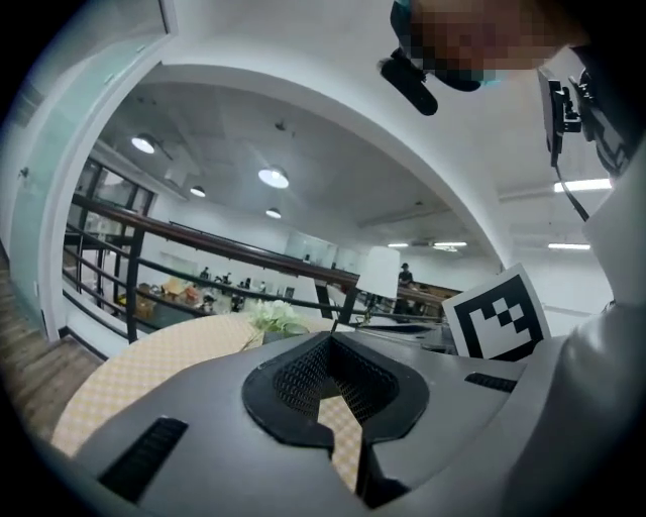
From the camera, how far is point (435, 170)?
1148 millimetres

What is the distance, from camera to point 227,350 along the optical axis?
10.82 inches

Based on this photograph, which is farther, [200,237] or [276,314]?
[200,237]

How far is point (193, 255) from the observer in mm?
4483

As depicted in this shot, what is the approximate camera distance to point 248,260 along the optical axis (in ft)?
2.350

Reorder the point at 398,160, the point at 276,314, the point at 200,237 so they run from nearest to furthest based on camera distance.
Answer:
the point at 276,314, the point at 200,237, the point at 398,160

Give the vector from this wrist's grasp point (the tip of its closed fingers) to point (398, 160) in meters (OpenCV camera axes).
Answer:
(0.666, -0.945, 1.080)

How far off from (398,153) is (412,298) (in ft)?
4.131

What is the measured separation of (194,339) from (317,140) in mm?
3153

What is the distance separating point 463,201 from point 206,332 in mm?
2359

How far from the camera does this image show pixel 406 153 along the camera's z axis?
1.089 meters

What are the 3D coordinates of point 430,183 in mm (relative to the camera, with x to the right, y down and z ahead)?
(1105, -771, 1323)

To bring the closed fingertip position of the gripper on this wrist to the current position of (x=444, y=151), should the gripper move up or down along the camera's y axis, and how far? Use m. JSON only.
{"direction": "up", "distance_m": 1.276}

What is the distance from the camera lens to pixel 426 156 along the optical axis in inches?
43.74

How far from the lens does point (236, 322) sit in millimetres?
405

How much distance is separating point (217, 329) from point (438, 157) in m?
2.119

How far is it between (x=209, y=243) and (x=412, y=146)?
1623 millimetres

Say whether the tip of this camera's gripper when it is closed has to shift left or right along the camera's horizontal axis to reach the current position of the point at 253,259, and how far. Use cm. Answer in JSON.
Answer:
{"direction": "left", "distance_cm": 36.2}

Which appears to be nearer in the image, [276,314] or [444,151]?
[276,314]

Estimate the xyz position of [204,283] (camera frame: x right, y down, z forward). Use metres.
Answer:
(-0.605, 0.134, 0.645)

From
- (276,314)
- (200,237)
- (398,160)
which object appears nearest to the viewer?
(276,314)

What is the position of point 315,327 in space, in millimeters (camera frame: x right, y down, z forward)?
(-37, 280, 569)

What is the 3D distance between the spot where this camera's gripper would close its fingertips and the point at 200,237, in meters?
0.814

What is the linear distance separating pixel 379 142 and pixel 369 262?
1.159 meters

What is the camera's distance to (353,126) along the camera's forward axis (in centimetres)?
98.3

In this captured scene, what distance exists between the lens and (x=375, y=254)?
529mm
